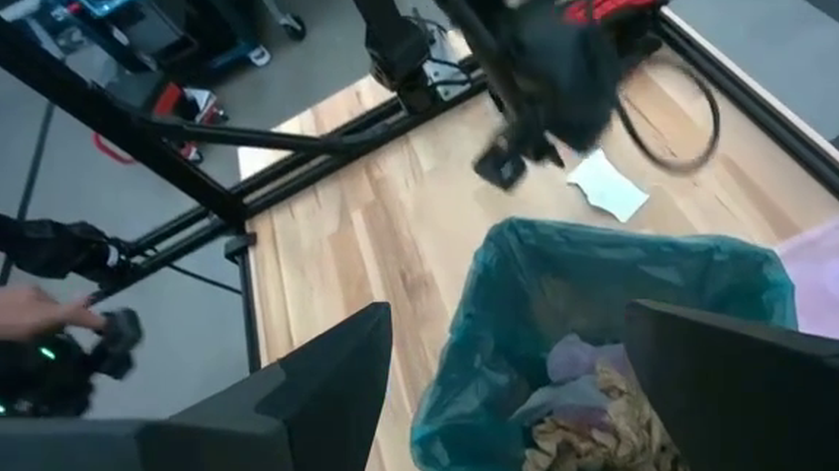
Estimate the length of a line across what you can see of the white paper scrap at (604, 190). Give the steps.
Real size: about 5.7 cm
Edges: (591, 205), (620, 174)
Apparent size = sqrt((620 - 591)^2 + (205 - 174)^2) = 42 px
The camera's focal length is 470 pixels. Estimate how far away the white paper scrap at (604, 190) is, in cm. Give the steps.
Depth = focal length * real size / apparent size = 470 * 5.7 / 42 = 63.8 cm
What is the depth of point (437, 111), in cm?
77.4
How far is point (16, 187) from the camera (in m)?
2.66
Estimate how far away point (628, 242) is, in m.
0.33
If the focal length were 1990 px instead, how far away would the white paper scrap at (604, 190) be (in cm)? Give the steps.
Depth = focal length * real size / apparent size = 1990 * 5.7 / 42 = 270.1 cm
